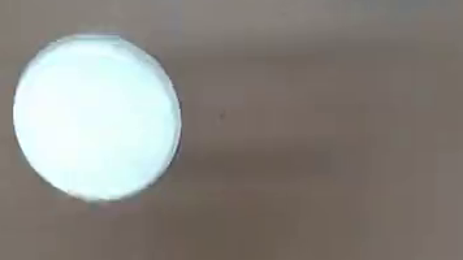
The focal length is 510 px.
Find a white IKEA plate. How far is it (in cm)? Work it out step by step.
Pixel: (98, 116)
Endpoints: (13, 117), (181, 117)
Size in the image = 181 − 13 = 168 px
Real size ≈ 17.8 cm
Depth = focal length × real size ÷ size in the image = 510 × 17.8 ÷ 168 = 54.0 cm
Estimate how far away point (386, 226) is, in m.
0.599
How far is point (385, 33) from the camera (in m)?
0.512
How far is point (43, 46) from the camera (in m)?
0.525
